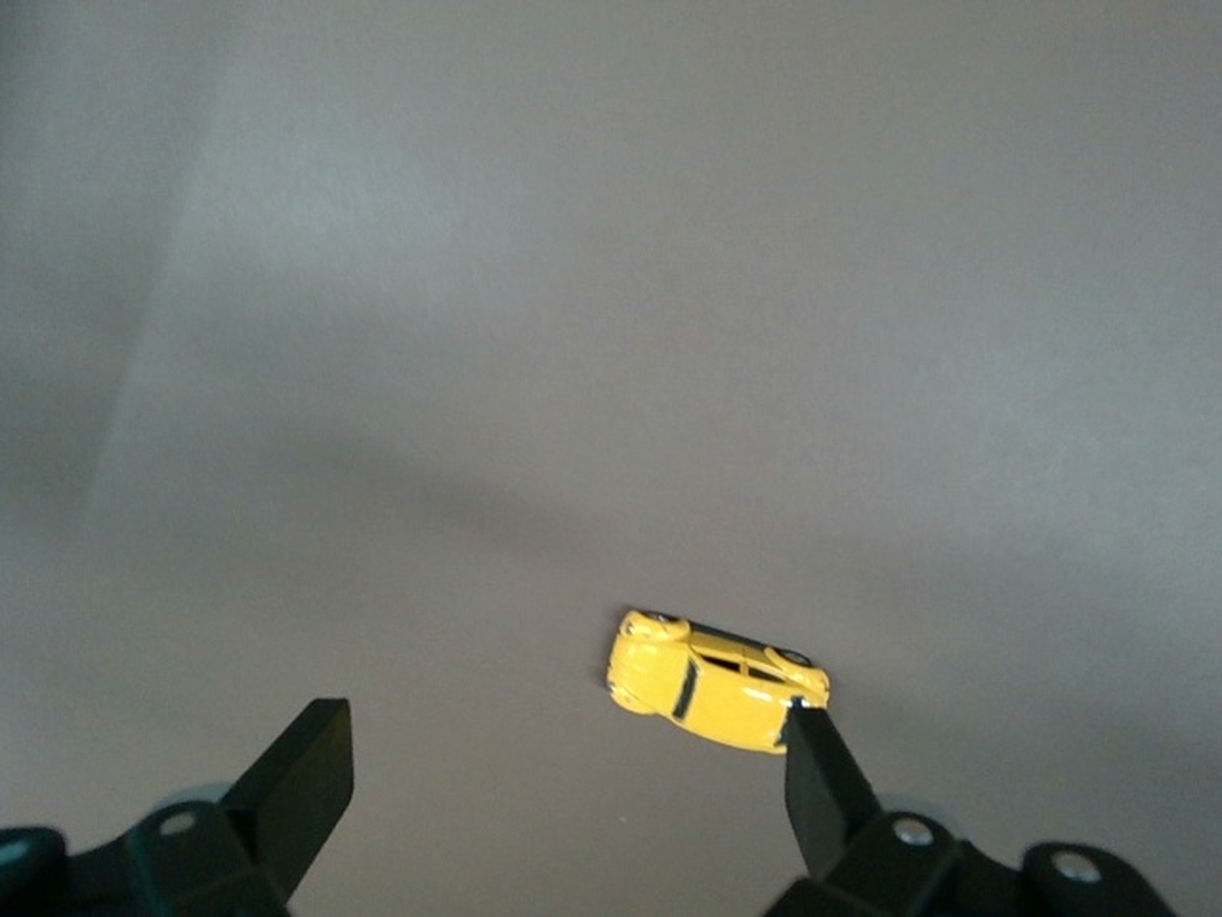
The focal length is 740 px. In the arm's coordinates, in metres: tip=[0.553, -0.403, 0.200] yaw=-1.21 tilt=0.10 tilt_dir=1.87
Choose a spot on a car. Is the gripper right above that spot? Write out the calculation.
Car: at (722, 686)
Going straight down, the gripper lands at: (637, 558)
Offset right in the image ~ 0.040 m
Offset up in the image ~ -0.052 m
Image right, in the arm's axes = (cos(yaw), sin(yaw)) = (cos(-1.21), sin(-1.21)) = (0.353, -0.936)
Image up, in the arm's axes = (-sin(yaw), cos(yaw)) = (0.936, 0.353)
Move = offset right * image right + offset up * image up = 0.040 * (0.353, -0.936) + (-0.052) * (0.936, 0.353) = (-0.035, -0.056) m
Goal = tip + move = (0.553, -0.403) + (-0.035, -0.056) = (0.518, -0.459) m
Distance to move = sqrt((-0.035)**2 + (-0.056)**2) = 0.066 m
Lined up (within 0.02 m)? 0.066 >= 0.02, so no
